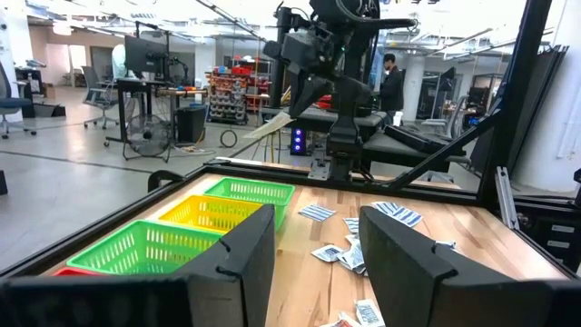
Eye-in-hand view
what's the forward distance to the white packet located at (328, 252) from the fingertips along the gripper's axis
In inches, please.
Counting only the direction the gripper points, the white packet located at (328, 252) is ahead of the jaw tips by 10.9 inches.
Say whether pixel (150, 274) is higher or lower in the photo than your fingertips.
Pixel (150, 274) is lower in the photo.
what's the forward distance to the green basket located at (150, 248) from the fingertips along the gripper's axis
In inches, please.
Counting only the direction the gripper points, the green basket located at (150, 248) is ahead of the jaw tips by 8.8 inches.
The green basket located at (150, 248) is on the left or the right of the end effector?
In this image, the green basket located at (150, 248) sits on the gripper's left.
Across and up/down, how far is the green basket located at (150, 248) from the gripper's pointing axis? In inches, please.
To line the gripper up with the green basket located at (150, 248) in its own frame, it should move 7.8 inches left and 7.1 inches down.
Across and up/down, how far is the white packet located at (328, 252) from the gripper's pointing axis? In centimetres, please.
The alignment correction needed for the white packet located at (328, 252) in gripper coordinates is 4.2 centimetres right and 22.6 centimetres down.
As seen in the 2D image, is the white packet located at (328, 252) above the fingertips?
No.
